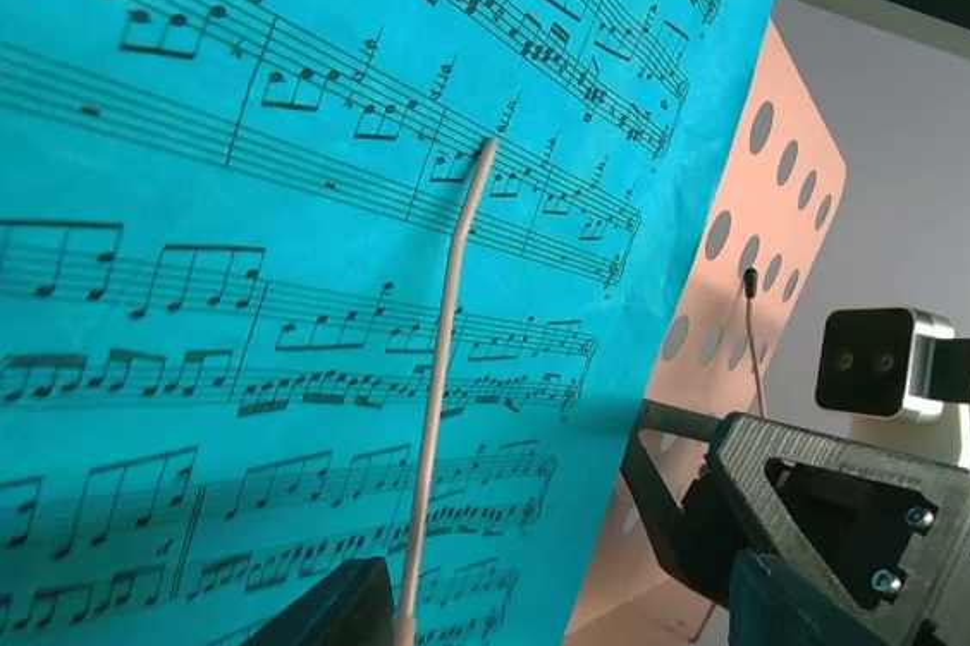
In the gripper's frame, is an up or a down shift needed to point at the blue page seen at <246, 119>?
up
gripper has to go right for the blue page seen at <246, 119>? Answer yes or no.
no
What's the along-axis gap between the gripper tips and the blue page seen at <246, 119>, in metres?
0.036 m
